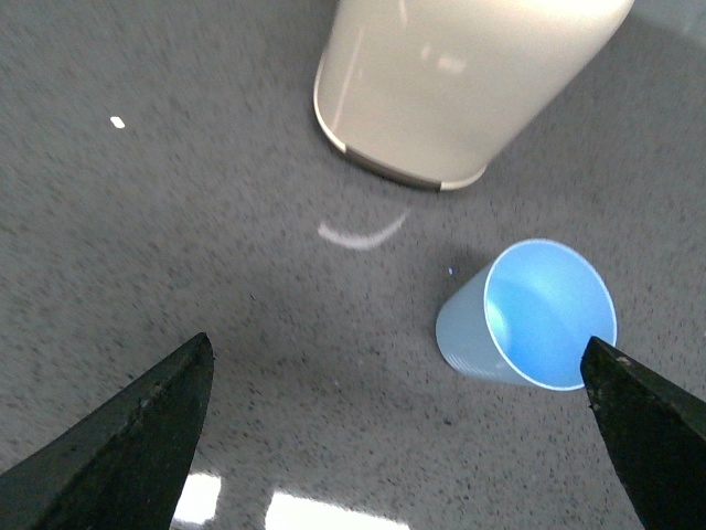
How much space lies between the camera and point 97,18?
30.4cm

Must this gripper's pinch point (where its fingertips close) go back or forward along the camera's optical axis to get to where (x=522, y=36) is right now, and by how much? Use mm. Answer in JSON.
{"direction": "forward", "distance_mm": 87}

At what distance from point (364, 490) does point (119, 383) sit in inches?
5.88

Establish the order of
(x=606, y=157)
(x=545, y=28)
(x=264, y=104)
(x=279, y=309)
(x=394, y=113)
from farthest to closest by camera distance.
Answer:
(x=606, y=157) > (x=264, y=104) > (x=279, y=309) > (x=394, y=113) > (x=545, y=28)

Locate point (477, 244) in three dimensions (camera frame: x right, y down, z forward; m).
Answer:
(0.091, -0.020, 0.322)

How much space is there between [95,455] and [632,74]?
1.744ft

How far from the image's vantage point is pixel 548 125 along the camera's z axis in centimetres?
37.9

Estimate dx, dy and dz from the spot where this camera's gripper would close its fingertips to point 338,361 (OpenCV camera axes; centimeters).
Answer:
(-1.8, 3.4, 17.0)

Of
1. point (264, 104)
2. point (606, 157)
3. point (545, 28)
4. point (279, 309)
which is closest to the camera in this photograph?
point (545, 28)

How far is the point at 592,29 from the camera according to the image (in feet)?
0.621

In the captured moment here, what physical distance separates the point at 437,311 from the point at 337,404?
9.1 centimetres

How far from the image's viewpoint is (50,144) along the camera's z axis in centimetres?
26.8

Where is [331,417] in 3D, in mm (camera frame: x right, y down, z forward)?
(-12, 87, 260)

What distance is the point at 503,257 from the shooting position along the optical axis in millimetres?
231

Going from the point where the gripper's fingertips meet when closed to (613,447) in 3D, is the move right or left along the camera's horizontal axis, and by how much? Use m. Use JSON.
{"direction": "right", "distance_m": 0.045}

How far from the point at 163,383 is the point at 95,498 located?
21mm

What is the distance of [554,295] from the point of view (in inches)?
10.25

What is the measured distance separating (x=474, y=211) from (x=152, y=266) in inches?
8.89

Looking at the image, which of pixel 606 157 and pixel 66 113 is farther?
pixel 606 157

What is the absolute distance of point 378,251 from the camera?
30.0 cm

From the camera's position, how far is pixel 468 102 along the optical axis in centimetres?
22.9

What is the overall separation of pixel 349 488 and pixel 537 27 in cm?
25.0

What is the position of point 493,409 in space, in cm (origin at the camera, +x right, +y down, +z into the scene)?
(9.3, 9.0, 28.7)

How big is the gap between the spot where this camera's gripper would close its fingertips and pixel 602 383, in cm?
4.5

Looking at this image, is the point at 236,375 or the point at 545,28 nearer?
the point at 545,28

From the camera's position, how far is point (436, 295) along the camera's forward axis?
0.301m

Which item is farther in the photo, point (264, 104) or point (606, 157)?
point (606, 157)
